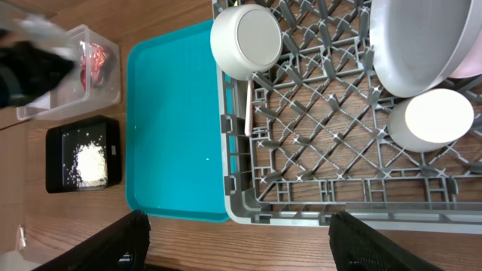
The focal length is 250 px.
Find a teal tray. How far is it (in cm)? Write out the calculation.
Position in the image: (175, 189)
Endpoints: (163, 35), (178, 218)
Apparent span = sqrt((178 - 163)**2 + (218 - 35)**2) = 184 px
Physical span ~ 41.6 cm
Depth = focal length * physical span / apparent span = 250 * 41.6 / 184 = 56.5 cm
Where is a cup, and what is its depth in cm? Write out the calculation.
Position in the image: (431, 120)
Endpoints: (420, 95), (441, 146)
Apparent span = sqrt((441 - 420)**2 + (146 - 95)**2) = 55 px
Physical span ~ 5.8 cm
Depth = focal length * physical span / apparent span = 250 * 5.8 / 55 = 26.4 cm
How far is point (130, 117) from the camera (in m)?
0.608
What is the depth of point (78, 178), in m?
0.690
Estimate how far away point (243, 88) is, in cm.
43.7
